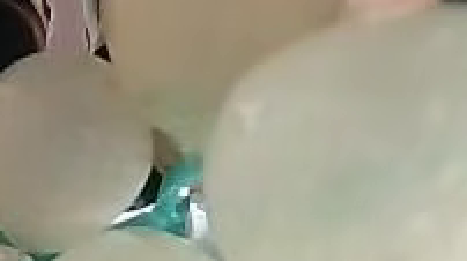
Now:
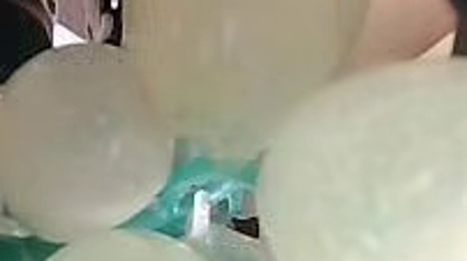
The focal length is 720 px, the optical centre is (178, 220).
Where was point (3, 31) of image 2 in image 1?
on the gripper
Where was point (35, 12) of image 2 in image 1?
on the gripper
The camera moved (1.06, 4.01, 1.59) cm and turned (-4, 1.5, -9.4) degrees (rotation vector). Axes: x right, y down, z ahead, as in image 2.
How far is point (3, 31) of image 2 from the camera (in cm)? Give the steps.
In image 1: it moves with the camera, so can't triangulate
Depth by eye ≈ 10.8 cm
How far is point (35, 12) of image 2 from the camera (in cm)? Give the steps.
In image 1: it moves with the camera, so can't triangulate
Depth by eye ≈ 11.0 cm
